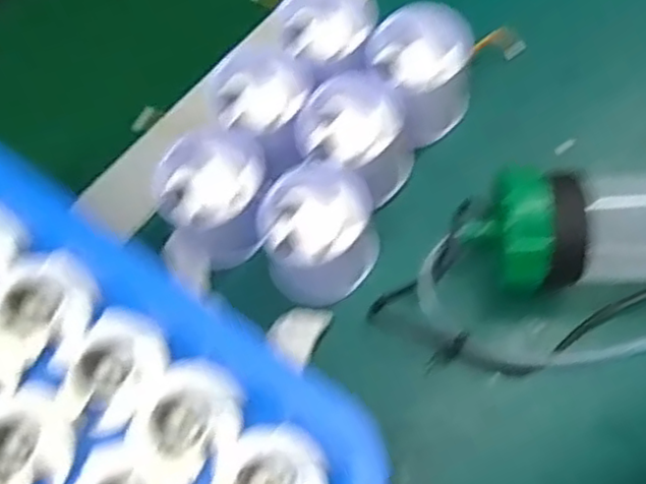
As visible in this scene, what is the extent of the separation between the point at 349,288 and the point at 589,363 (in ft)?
0.437

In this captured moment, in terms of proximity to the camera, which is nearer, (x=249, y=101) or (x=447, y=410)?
(x=447, y=410)

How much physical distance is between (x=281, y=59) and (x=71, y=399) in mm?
211

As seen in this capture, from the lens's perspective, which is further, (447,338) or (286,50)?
(286,50)

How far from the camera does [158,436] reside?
0.273 meters

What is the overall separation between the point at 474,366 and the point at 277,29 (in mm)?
217

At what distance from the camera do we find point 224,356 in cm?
28.0

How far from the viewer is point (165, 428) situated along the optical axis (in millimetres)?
277

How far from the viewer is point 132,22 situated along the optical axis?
1.927 feet

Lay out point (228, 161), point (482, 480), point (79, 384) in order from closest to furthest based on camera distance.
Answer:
1. point (79, 384)
2. point (482, 480)
3. point (228, 161)

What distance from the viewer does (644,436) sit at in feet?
1.063

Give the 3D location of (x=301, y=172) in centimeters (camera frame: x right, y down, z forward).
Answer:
(-1.0, -3.6, 36.3)

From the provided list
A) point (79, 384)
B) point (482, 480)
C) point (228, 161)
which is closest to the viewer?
point (79, 384)

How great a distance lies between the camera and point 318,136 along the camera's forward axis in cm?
37.1

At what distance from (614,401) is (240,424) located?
0.630 feet

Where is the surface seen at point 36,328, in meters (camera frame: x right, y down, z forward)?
(-0.122, 0.038, 0.305)

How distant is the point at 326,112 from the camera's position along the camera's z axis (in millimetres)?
374

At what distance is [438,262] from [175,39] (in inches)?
14.25

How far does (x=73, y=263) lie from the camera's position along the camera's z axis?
1.026 ft

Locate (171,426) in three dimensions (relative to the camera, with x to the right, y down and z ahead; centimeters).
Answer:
(-6.1, 7.6, 28.0)

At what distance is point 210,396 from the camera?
27.6cm

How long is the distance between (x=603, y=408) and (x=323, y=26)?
258mm
